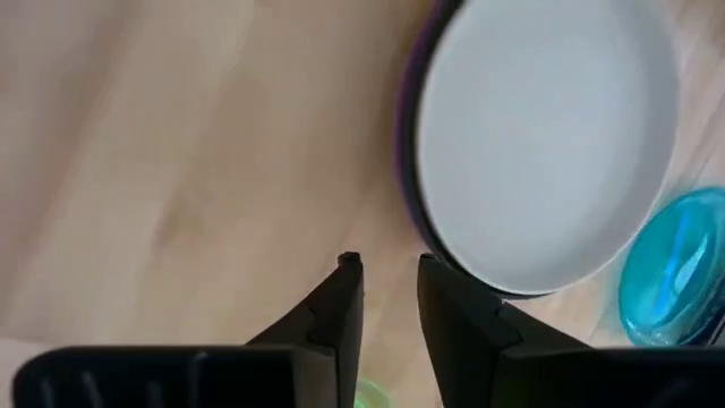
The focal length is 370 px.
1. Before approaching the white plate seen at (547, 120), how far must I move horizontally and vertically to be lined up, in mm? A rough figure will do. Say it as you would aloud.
right by one hundred ten millimetres, up by twenty-five millimetres
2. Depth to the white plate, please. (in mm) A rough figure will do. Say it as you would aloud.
two hundred thirty-six millimetres
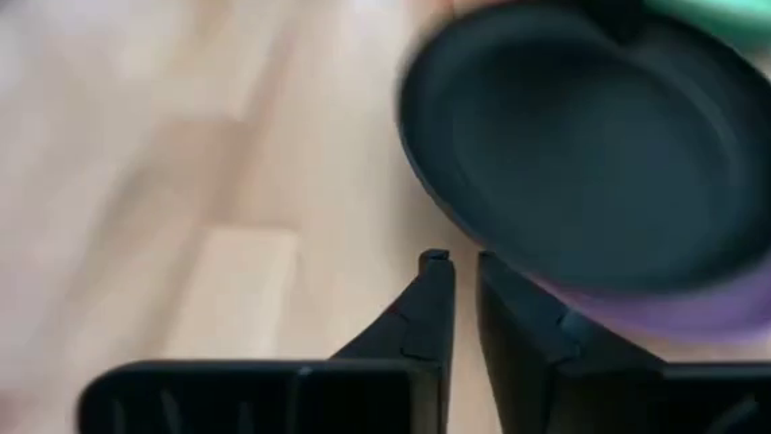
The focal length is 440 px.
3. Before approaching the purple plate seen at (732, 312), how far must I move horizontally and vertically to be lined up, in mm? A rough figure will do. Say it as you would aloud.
right by one hundred twenty-eight millimetres, down by sixty-three millimetres
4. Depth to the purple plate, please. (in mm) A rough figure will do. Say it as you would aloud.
one hundred ninety-seven millimetres
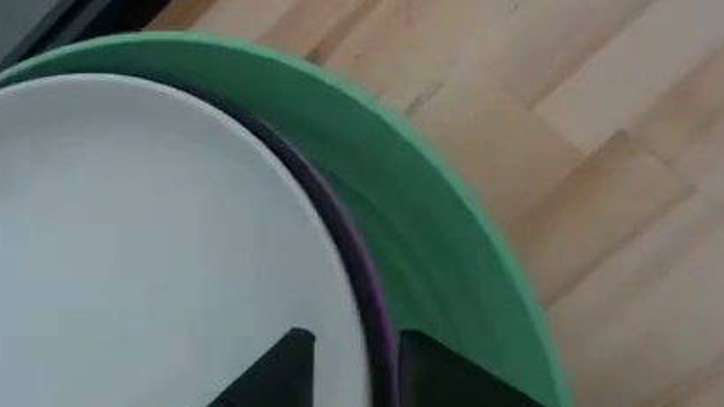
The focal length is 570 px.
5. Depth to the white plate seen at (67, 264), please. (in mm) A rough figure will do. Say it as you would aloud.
one hundred eighty-five millimetres
